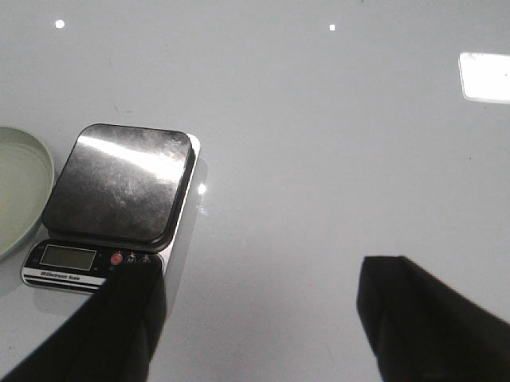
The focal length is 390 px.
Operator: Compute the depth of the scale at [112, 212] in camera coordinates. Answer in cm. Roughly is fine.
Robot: About 41 centimetres
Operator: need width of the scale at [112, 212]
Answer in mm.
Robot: About 142 millimetres
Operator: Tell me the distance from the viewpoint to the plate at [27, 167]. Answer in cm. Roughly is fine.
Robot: About 48 centimetres
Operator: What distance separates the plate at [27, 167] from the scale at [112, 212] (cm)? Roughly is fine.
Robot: About 15 centimetres
